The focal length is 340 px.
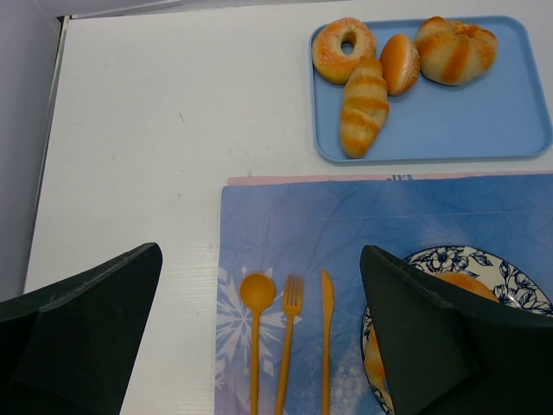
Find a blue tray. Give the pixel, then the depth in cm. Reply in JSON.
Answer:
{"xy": [484, 121], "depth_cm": 44.6}

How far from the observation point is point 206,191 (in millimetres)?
443

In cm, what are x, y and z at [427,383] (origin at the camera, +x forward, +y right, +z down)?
(8.5, 3.9, 4.3)

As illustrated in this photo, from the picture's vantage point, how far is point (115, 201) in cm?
44.7

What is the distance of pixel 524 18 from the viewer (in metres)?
0.486

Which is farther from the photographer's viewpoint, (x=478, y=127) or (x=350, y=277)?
(x=478, y=127)

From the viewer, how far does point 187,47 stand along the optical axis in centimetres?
50.7

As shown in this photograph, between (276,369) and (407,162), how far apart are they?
30.1cm

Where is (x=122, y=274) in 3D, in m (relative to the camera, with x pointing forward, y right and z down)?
(0.113, -0.051, 0.021)

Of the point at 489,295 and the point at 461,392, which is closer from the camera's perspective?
the point at 461,392

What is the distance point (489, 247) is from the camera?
0.398 meters

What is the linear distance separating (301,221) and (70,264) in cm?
30.1

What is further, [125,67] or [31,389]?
[125,67]

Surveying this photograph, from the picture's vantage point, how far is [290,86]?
478mm

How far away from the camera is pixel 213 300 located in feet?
1.326

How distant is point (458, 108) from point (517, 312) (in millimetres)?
457

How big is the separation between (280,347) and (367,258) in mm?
280

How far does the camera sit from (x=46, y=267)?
1.408 feet
